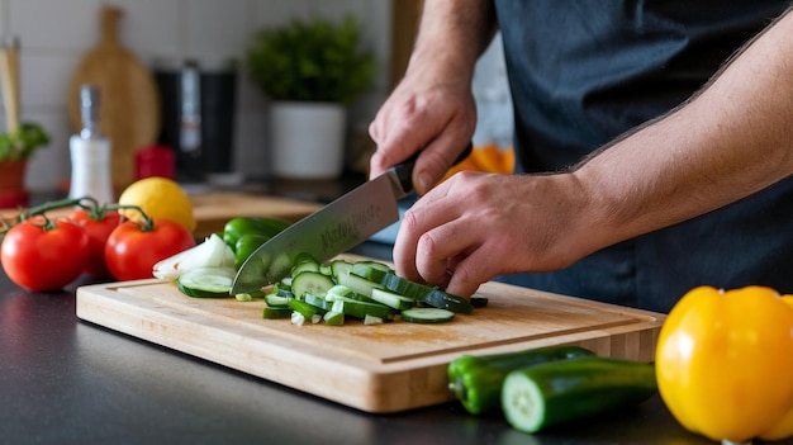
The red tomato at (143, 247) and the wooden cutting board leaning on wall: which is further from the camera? wooden cutting board leaning on wall
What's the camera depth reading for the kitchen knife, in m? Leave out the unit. 1.79
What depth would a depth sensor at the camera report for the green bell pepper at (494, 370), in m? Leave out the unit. 1.40
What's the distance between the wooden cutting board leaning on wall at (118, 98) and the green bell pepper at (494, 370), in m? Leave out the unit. 1.94
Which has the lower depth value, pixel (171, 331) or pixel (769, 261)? pixel (171, 331)
